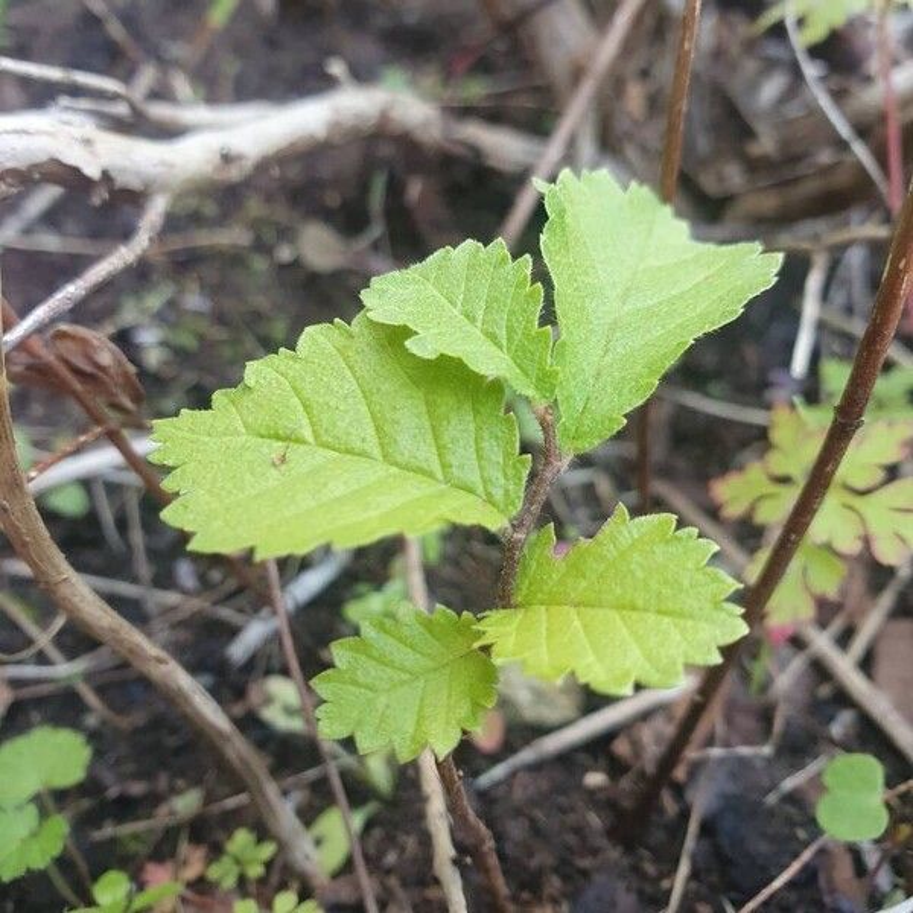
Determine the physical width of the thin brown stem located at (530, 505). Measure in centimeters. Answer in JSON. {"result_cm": 0.3}
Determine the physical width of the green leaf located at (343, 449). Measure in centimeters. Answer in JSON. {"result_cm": 4.1}
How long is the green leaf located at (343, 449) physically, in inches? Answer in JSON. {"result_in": 2.6}
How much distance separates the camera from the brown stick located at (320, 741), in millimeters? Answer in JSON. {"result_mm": 357}
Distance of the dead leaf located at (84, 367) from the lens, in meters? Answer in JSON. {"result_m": 0.319}
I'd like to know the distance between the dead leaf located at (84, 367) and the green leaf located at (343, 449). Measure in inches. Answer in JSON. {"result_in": 3.1}
